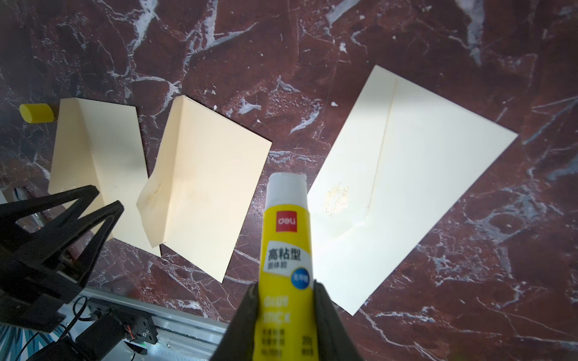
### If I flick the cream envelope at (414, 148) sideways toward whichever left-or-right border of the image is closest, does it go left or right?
Right.

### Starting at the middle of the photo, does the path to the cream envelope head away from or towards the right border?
Towards.

